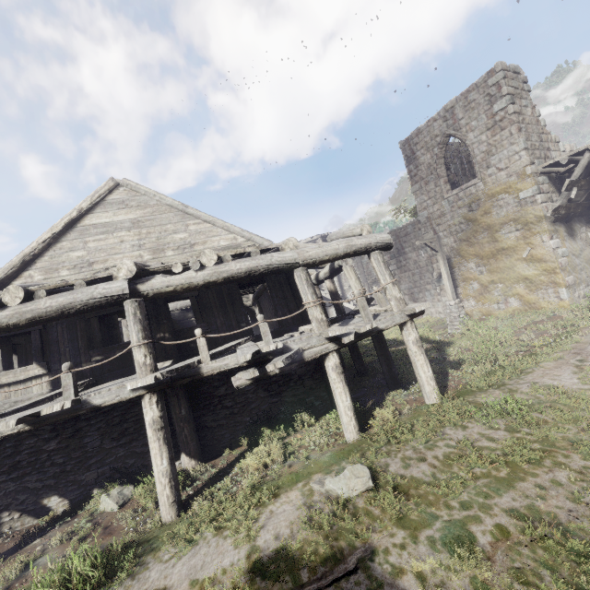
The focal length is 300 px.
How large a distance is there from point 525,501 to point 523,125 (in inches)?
616

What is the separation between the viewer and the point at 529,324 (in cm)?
1249

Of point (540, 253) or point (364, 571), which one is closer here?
point (364, 571)

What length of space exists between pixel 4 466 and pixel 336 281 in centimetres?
2691

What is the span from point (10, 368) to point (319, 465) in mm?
8559

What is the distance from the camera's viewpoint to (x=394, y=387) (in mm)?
10203

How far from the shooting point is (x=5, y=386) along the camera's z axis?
769 cm

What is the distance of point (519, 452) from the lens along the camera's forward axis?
190 inches

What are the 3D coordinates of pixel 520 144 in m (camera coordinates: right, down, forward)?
(9.94, -6.65, 13.01)

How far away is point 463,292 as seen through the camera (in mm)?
16719

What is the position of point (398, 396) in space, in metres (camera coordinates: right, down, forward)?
(3.29, 3.23, 9.37)

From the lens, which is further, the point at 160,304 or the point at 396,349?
the point at 396,349

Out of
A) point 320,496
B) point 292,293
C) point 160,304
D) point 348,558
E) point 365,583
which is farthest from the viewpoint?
point 292,293

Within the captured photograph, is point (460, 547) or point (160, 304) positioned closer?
point (460, 547)

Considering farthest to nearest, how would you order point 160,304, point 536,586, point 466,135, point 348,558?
point 466,135 > point 160,304 > point 348,558 > point 536,586

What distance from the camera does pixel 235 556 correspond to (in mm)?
4363

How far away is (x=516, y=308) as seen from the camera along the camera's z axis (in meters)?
14.5

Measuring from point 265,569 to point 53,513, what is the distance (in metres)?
6.77

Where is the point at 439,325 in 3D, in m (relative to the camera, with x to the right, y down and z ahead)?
(8.90, 1.91, 18.20)

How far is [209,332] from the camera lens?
9195 millimetres

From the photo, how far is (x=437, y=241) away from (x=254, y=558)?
50.8 ft

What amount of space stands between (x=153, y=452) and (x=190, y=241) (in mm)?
6186

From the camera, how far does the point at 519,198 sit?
13.5 meters
